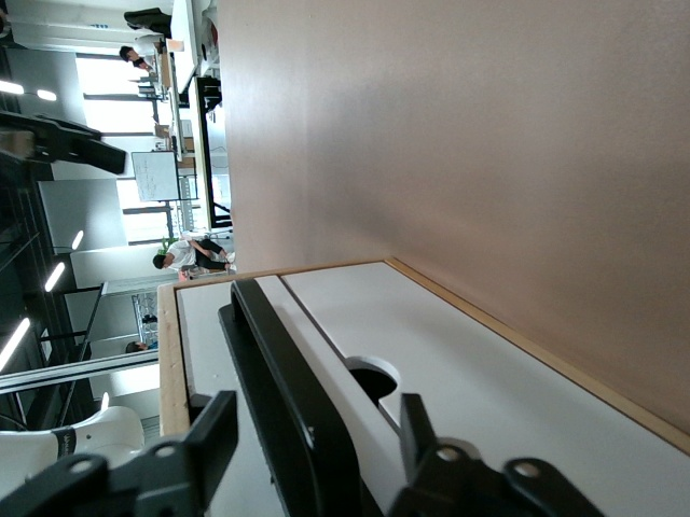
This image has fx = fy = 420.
the bar at (x=286, y=377) camera range = 152mm
pixel (x=240, y=121) vs pixel (x=297, y=402) farther = pixel (x=240, y=121)
lens-to-pixel (x=575, y=134) distance = 207mm
closest to lens, pixel (x=554, y=382) or pixel (x=157, y=451) = pixel (x=157, y=451)
pixel (x=486, y=68) camera depth = 257mm
